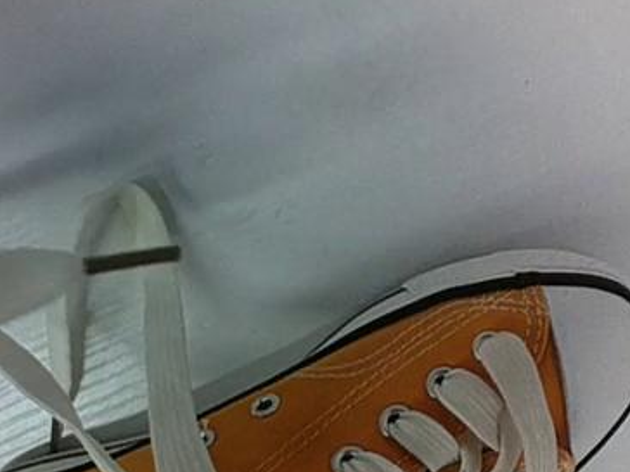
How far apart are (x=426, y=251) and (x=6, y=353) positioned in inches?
5.78

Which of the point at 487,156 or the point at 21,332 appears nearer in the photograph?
the point at 21,332

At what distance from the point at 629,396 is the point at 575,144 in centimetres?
9.9

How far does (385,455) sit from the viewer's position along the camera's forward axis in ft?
0.481

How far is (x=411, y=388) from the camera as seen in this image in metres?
0.157

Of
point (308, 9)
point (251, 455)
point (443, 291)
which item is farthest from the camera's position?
point (308, 9)

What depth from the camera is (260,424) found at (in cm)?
15.0

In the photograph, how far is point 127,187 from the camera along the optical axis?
0.188m

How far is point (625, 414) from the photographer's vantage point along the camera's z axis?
177 millimetres

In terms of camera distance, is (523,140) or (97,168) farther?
(523,140)

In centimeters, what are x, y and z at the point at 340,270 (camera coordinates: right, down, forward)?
(0.8, 1.1, 19.9)

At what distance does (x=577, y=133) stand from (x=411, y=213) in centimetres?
8.0

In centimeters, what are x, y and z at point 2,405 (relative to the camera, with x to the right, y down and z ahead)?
(-10.4, 5.6, 17.5)

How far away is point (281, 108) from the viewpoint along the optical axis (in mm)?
199

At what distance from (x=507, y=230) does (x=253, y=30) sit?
115mm

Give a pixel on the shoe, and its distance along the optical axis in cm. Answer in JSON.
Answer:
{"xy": [386, 441], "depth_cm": 15.0}

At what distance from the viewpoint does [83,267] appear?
0.601 ft

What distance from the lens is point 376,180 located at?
8.02 inches
